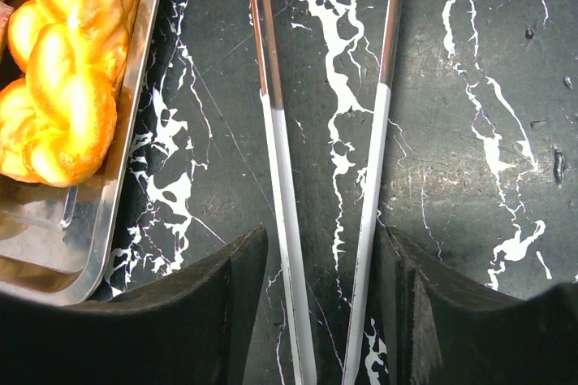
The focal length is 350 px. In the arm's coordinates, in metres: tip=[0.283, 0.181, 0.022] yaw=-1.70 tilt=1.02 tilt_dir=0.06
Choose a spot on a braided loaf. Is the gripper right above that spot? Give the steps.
Braided loaf: pixel (68, 29)
Spot straight below the gripper: (328, 234)
Gap right in the picture ≈ -0.125 m
Gap up in the picture ≈ 0.100 m
Picture right, in the arm's axes = (cos(yaw), sin(yaw)) = (cos(-1.70), sin(-1.70)) = (-0.129, -0.992)
Picture up, in the arm's axes = (-sin(yaw), cos(yaw)) = (0.992, -0.129)
Move = gap right × picture right + gap up × picture up = -0.125 × (-0.129, -0.992) + 0.100 × (0.992, -0.129) = (0.115, 0.111) m
Goal = tip + move = (0.283, 0.181) + (0.115, 0.111) = (0.398, 0.292) m
Distance to move = √(0.115² + 0.111²) = 0.160 m
Lined up (within 0.02 m)? 0.160 ≥ 0.02, so no
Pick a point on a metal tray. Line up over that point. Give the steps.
Metal tray: pixel (54, 222)
Spot straight below the gripper: (328, 234)
Gap right in the picture ≈ -0.163 m
Gap up in the picture ≈ 0.006 m
Picture right, in the arm's axes = (cos(yaw), sin(yaw)) = (cos(-1.70), sin(-1.70)) = (-0.129, -0.992)
Picture up, in the arm's axes = (-sin(yaw), cos(yaw)) = (0.992, -0.129)
Move = gap right × picture right + gap up × picture up = -0.163 × (-0.129, -0.992) + 0.006 × (0.992, -0.129) = (0.027, 0.161) m
Goal = tip + move = (0.283, 0.181) + (0.027, 0.161) = (0.310, 0.342) m
Distance to move = √(0.027² + 0.161²) = 0.163 m
Lined up before moving (within 0.02 m)? 0.163 ≥ 0.02, so no
